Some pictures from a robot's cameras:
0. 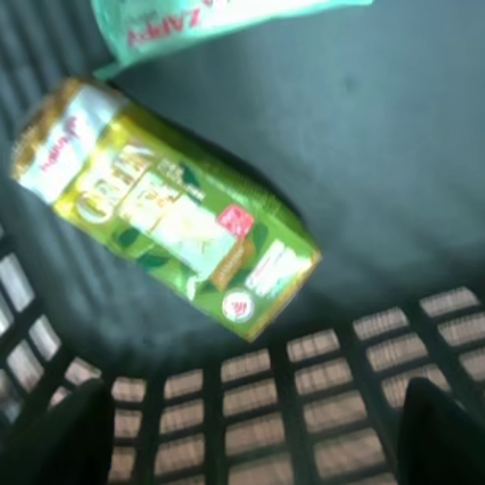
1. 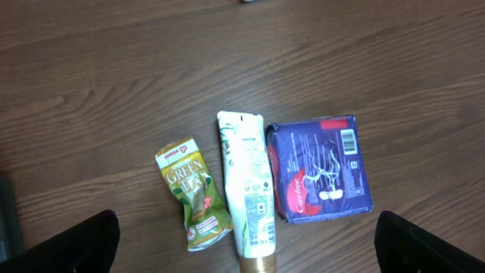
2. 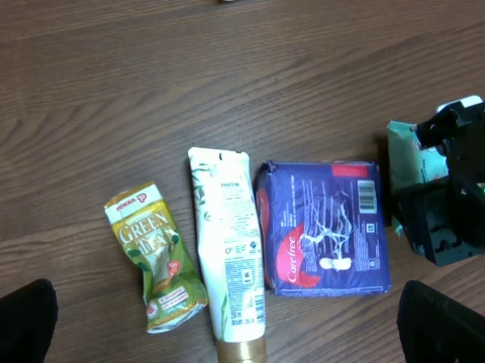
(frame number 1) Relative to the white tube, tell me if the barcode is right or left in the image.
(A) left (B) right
B
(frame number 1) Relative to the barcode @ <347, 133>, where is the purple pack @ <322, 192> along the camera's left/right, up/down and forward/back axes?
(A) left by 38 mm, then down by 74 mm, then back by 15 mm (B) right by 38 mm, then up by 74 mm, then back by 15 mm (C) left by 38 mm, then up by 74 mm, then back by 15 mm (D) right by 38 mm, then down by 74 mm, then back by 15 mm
A
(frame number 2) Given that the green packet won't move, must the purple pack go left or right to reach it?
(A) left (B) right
A
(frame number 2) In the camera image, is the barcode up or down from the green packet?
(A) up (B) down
A
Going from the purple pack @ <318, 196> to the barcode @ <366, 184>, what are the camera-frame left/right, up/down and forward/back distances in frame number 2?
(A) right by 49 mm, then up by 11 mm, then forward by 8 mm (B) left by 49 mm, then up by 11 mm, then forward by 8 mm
A
